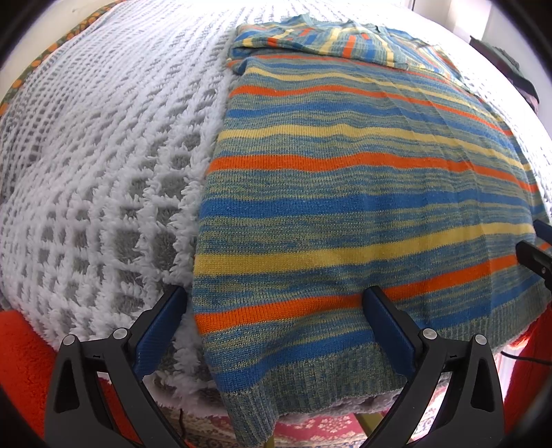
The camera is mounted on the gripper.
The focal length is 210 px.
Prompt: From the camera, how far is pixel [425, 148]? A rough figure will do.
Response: Approximately 11 centimetres.

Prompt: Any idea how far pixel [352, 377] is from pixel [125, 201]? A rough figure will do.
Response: Approximately 16 centimetres.

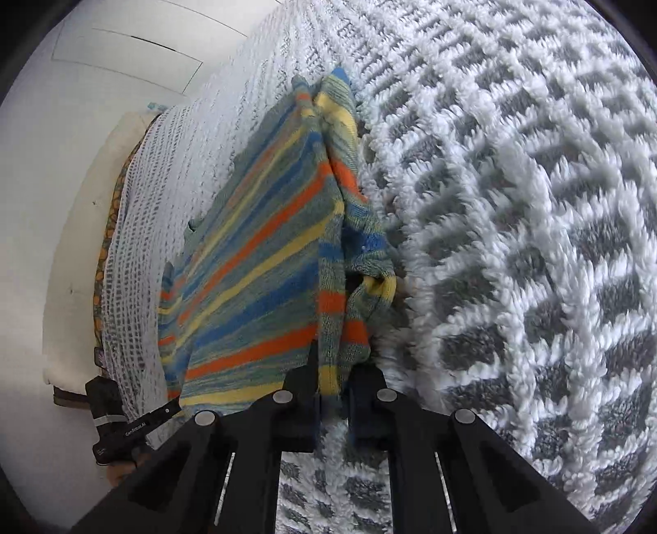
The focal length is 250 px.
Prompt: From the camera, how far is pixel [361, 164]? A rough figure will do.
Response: Approximately 14 centimetres.

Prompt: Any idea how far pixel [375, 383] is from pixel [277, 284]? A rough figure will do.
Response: Approximately 8 centimetres.

